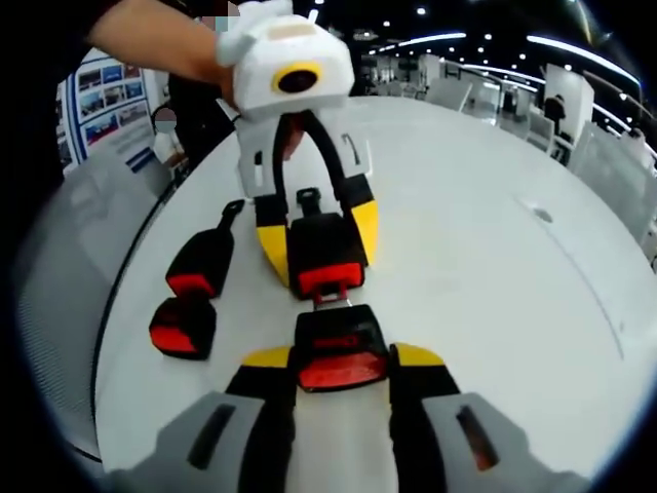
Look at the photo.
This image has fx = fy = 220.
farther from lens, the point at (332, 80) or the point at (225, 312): The point at (225, 312).
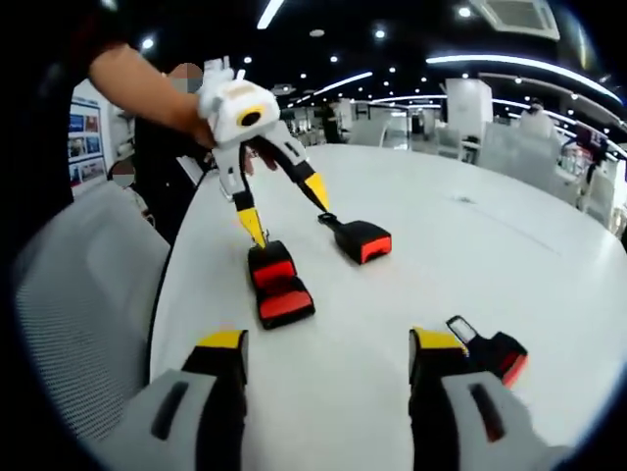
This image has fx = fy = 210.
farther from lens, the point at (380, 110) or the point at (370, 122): The point at (380, 110).
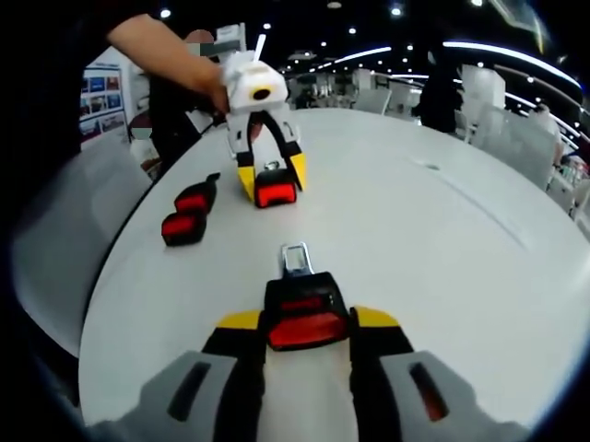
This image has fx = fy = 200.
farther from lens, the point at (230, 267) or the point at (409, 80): The point at (409, 80).
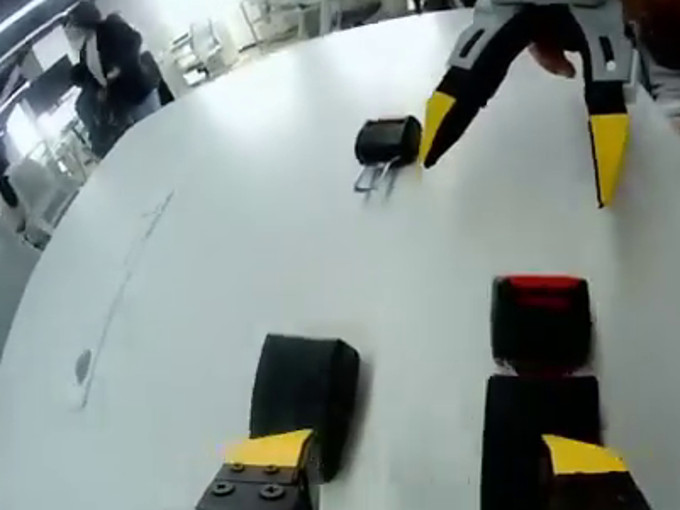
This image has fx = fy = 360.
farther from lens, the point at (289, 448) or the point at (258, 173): The point at (258, 173).
